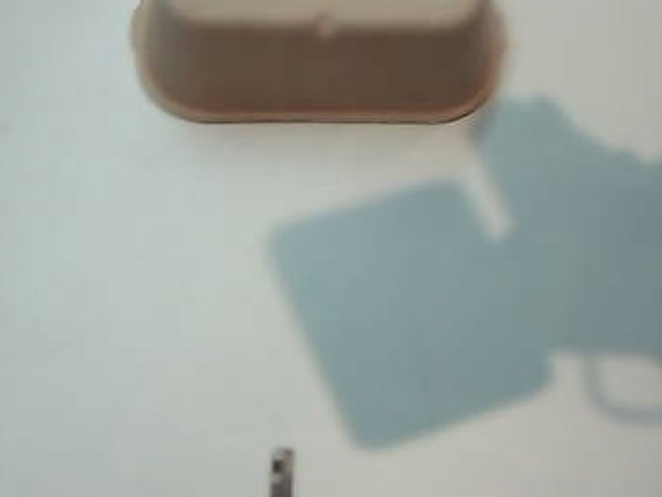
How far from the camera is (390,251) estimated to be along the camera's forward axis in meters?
0.384

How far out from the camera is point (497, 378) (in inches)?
14.17

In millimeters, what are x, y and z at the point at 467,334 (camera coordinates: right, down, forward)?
(61, 38, 368)

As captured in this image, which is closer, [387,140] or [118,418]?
[118,418]

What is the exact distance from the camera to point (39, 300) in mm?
365

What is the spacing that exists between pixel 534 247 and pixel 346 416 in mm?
120

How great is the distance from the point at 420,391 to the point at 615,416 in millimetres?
84

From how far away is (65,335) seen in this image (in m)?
0.359

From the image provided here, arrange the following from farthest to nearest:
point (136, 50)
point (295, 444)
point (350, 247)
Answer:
point (136, 50) → point (350, 247) → point (295, 444)

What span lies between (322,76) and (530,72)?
0.116 meters

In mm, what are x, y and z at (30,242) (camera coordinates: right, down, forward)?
(-133, -3, 377)

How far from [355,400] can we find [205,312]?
0.076 metres

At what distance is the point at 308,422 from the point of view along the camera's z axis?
0.348 metres

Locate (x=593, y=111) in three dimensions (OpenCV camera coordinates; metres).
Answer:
(0.135, -0.071, 0.424)

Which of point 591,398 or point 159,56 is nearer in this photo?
point 591,398

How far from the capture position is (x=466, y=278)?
379 mm

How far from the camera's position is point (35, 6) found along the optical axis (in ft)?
1.423

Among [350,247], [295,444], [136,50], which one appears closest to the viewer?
[295,444]

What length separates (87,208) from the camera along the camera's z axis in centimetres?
38.6

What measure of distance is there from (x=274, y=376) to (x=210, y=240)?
7.1 centimetres

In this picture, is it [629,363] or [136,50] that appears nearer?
[629,363]

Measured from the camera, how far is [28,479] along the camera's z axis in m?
0.333

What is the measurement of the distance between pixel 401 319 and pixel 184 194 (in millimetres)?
117
